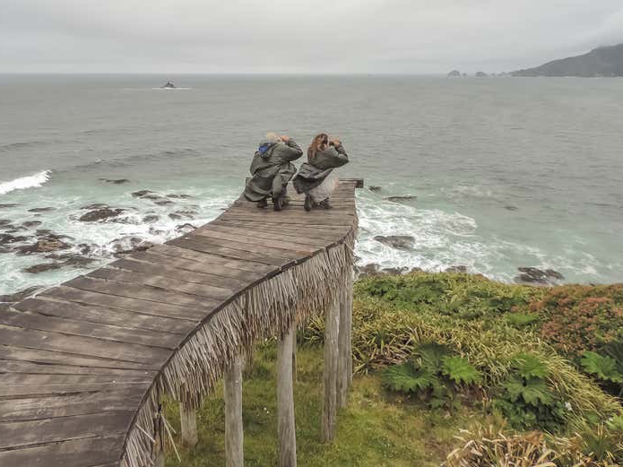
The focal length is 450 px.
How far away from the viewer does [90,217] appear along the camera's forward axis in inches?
1119

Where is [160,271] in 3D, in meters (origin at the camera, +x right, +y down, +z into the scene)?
(-2.22, 0.55, 6.61)

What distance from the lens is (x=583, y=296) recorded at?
1346 cm

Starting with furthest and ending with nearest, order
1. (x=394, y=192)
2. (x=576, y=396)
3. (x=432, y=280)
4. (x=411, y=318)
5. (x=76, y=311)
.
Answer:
(x=394, y=192)
(x=432, y=280)
(x=411, y=318)
(x=576, y=396)
(x=76, y=311)

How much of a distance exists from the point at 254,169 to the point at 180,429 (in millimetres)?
5754

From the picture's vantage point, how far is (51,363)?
15.0 ft

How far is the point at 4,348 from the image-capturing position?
478cm

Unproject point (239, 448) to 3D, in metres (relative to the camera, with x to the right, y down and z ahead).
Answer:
(-1.04, 3.13, 6.51)

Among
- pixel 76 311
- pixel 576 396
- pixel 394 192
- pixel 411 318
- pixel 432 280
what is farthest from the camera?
pixel 394 192

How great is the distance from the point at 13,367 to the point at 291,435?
447 cm

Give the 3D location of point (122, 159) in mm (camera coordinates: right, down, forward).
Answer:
(-19613, -7629, 46588)

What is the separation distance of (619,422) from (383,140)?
5566 centimetres

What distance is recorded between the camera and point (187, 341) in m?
4.97

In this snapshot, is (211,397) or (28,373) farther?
(211,397)

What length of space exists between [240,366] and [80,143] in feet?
185

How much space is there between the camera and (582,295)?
1350 centimetres

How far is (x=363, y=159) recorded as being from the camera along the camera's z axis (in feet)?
160

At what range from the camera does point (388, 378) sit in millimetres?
10617

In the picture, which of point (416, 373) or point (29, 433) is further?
point (416, 373)

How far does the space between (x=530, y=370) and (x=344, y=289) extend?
15.8 ft

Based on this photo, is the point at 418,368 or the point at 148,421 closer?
the point at 148,421

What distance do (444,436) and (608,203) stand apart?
33.0 metres

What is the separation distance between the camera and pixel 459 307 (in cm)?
1485
